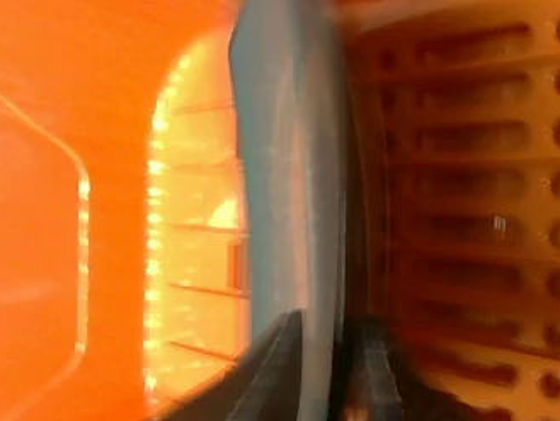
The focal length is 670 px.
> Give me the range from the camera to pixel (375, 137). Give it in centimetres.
26.0 cm
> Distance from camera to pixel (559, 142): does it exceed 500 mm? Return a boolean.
false
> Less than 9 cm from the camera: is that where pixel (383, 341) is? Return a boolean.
false
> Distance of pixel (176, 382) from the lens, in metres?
0.367 m
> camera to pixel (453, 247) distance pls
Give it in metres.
0.229 m
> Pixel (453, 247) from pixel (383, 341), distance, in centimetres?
11.7 cm
